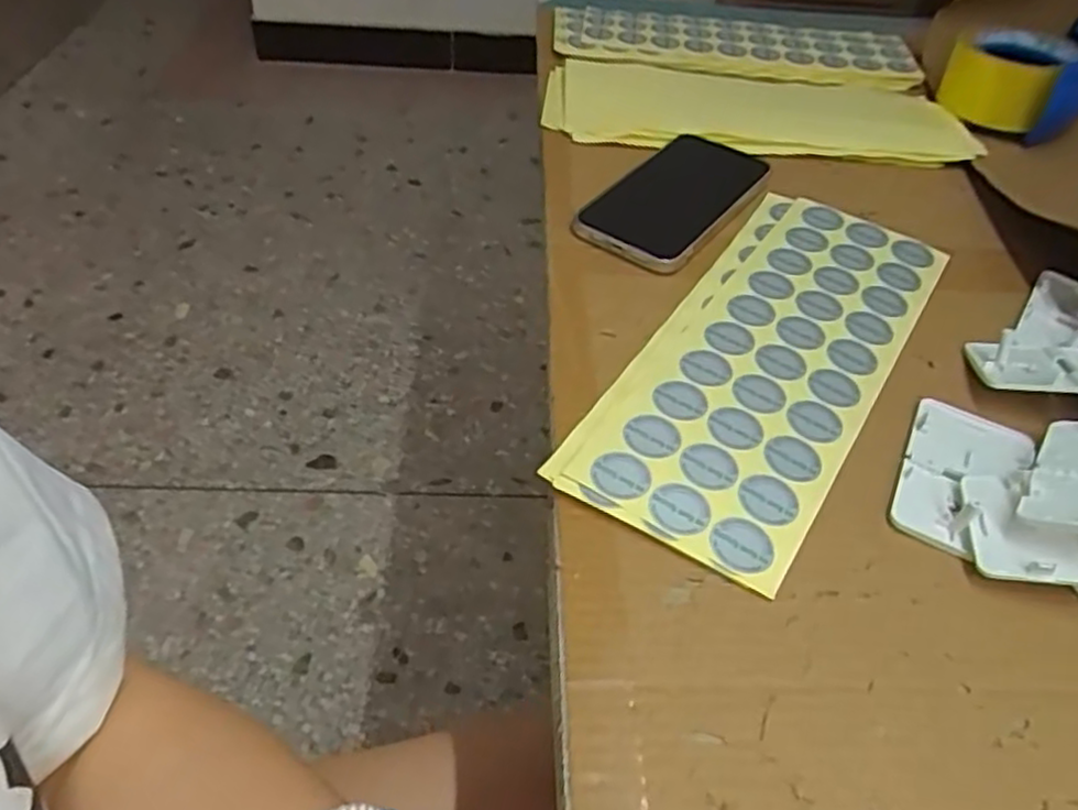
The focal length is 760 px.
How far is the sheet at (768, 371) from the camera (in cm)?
40.0
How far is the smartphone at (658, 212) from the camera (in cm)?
49.4
